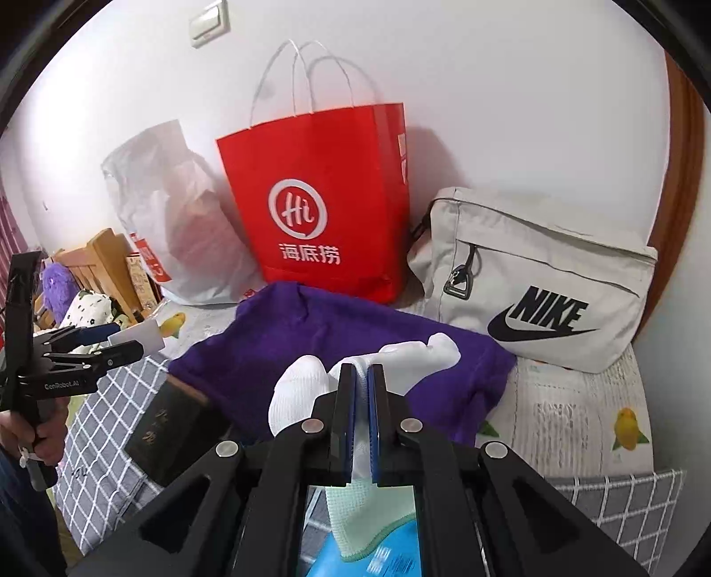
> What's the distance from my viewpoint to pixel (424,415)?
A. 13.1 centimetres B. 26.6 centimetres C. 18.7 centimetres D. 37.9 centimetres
B. 26.6 centimetres
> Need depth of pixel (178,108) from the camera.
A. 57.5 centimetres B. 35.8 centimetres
B. 35.8 centimetres
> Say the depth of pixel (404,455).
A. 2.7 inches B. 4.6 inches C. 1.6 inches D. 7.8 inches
A. 2.7 inches
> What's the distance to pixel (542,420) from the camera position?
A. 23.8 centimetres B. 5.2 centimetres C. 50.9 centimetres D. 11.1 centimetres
A. 23.8 centimetres
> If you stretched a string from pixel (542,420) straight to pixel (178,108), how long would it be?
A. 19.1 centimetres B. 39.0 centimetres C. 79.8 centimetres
C. 79.8 centimetres
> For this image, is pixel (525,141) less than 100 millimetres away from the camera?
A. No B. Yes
A. No
